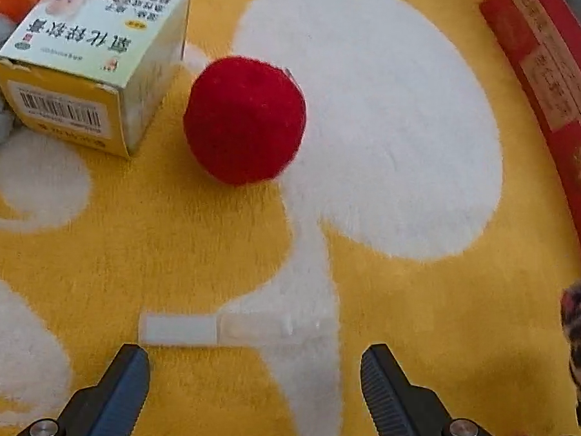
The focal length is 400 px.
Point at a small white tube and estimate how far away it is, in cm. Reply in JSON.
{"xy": [217, 328], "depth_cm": 12.7}
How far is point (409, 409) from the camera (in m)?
0.08
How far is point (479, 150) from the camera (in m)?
0.17
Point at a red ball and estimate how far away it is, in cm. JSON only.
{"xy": [244, 118], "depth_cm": 11.0}
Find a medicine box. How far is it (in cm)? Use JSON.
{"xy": [98, 57], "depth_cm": 9.2}
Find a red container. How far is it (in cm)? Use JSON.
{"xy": [565, 102], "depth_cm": 16.1}
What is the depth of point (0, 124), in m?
0.11
